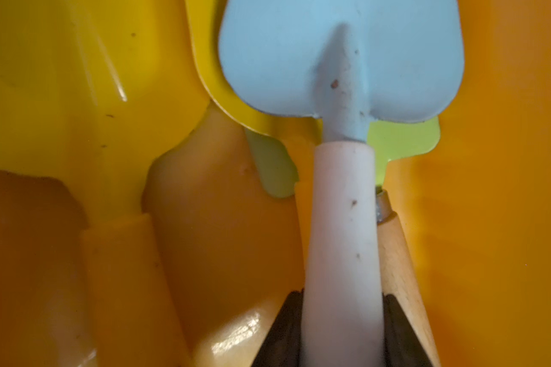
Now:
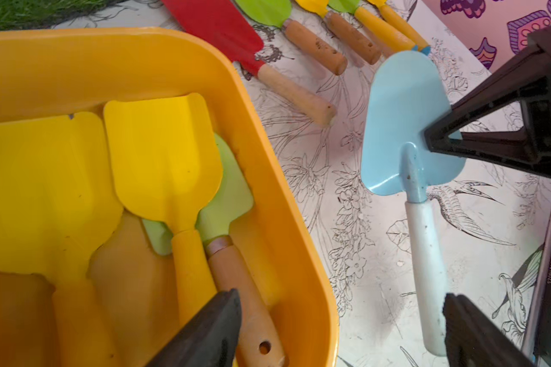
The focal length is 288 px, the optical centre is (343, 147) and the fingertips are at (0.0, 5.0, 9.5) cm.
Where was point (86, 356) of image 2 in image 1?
out of view
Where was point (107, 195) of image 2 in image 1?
[178, 55]
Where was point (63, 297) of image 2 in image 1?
[101, 253]
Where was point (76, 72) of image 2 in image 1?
out of view
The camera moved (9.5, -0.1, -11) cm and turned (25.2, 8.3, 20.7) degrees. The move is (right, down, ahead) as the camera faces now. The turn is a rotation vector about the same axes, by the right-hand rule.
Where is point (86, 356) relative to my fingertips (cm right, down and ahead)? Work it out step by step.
Same point in image 1: out of view, so can't triangulate
Depth by eye ≈ 14.9 cm
Right of the camera ≈ -13.3 cm
Down from the camera ≈ 10.3 cm
From the fingertips = (right, down, depth) - fingertips = (-13.3, 10.3, 14.9) - (0.0, 5.0, 9.5) = (-13.3, 5.3, 5.4) cm
Is that point where the fingertips would close? no
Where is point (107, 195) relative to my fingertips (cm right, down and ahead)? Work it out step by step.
Same point in image 1: (178, 55)
Lens distortion: small
Without the rotation = (178, 55) rotated by (-25.2, -8.3, -20.7) degrees = (116, 259)
Disparity in y = 259 - 195 = 64 px
Pixels from centre = 259 - 147 = 112 px
Depth = (focal length * move down - pixels from centre * move ahead) / disparity = (288 * (-0.1) - 112 * (-11)) / 64 = (-28.8 - (-1232)) / 64 = 1203.2 / 64 = 18.8 cm
Right of the camera = (x - centre x) * depth / focal length = (107 - 343) * 18.8 / 288 = -15.4 cm
Down from the camera = (y - centre y) * depth / focal length = (195 - 147) * 18.8 / 288 = 3.1 cm
From the fingertips = (right, down, depth) - fingertips = (-15.4, 3.1, 18.8) - (0.0, 5.0, 9.5) = (-15.4, -1.9, 9.3) cm
Is that point where the fingertips would close? no
